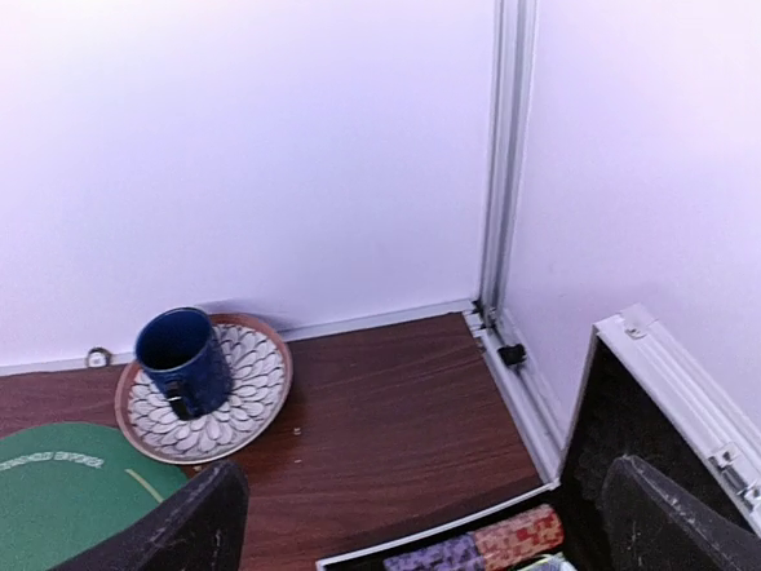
(1) Which side of the image, right or left, is nearer to the patterned saucer at x=256, y=352? Answer in JSON.
Solution: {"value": "left"}
(2) To group a napkin with the patterned saucer at x=256, y=352, which side of the photo, left or right, should it be placed on? Answer in JSON.
Solution: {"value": "left"}
(3) Would swinging the camera left bring the dark blue mug closer to the middle of the image? Answer in JSON.
Solution: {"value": "yes"}
(4) Which side of the dark blue mug do I put my fingers on to slide it farther from the gripper, left or right, in the camera view? Answer in JSON.
Solution: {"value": "right"}
